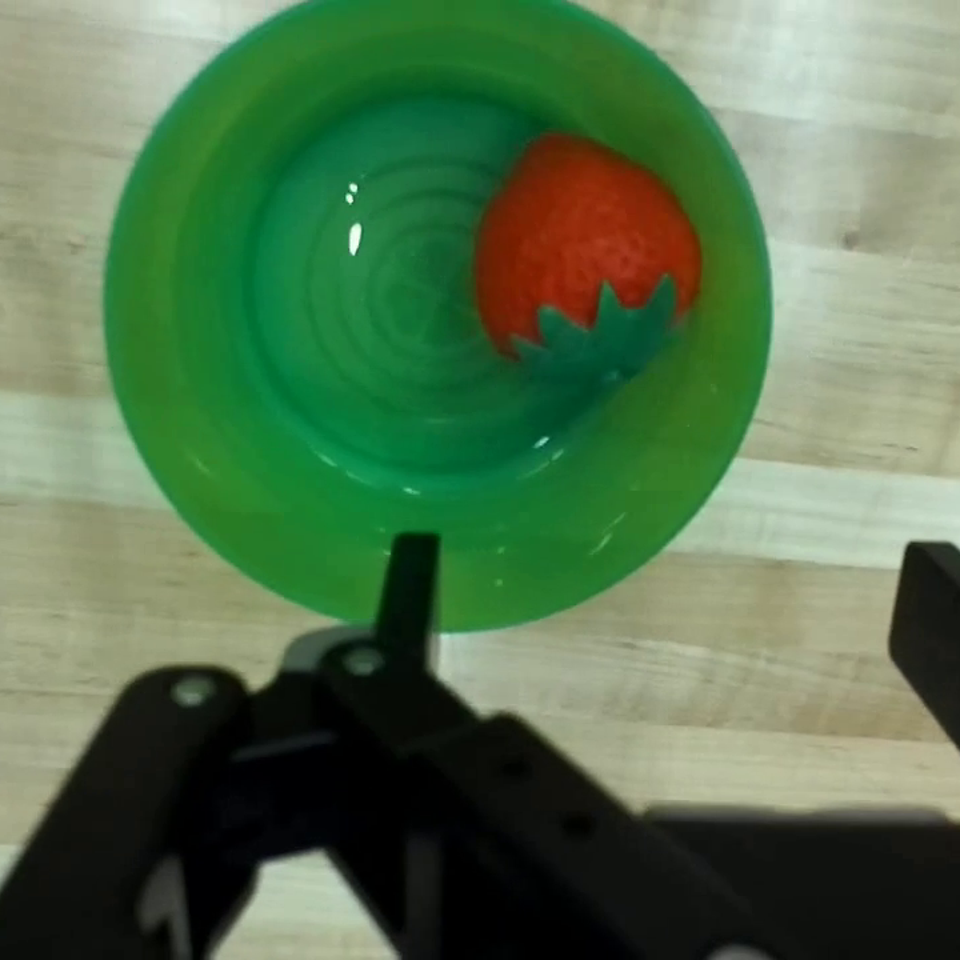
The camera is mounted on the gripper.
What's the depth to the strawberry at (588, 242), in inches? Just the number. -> 7.3
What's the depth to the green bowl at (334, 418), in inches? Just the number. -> 8.9
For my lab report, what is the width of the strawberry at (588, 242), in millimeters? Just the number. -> 45
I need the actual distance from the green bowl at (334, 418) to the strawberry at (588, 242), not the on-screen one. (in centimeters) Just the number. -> 7.5
